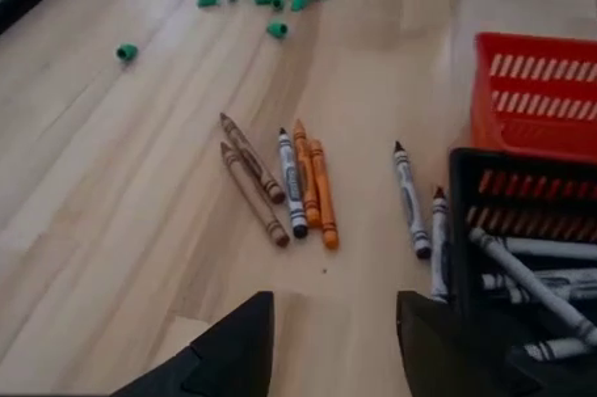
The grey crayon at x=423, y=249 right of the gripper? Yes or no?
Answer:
yes
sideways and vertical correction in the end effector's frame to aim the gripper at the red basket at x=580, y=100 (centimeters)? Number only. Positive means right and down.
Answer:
[17.8, -4.7]
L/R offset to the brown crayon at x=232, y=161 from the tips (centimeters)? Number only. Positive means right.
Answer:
-5.7
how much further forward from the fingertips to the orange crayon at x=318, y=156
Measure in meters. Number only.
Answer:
0.180
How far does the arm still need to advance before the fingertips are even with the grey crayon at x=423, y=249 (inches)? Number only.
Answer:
4.9
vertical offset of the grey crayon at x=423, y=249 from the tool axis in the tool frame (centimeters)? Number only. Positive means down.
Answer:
3.0
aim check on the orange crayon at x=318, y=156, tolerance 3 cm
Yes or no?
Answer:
yes
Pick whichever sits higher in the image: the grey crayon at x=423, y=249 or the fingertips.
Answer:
the grey crayon at x=423, y=249
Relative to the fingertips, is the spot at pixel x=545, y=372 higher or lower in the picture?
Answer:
lower
